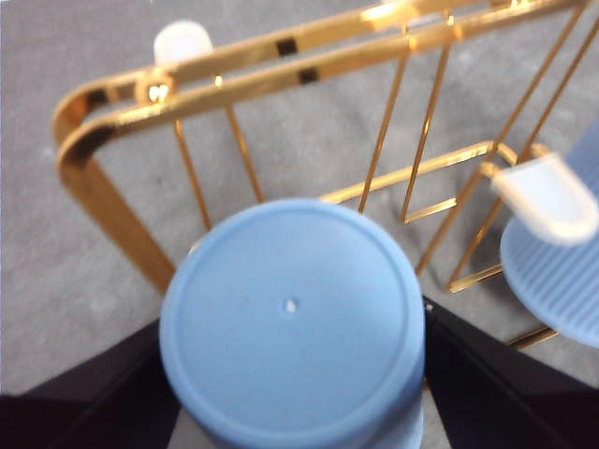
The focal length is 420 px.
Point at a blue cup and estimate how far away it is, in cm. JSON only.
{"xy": [292, 322], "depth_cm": 9.0}
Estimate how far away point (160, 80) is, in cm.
10.0
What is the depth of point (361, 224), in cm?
10.2
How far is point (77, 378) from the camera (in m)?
0.084
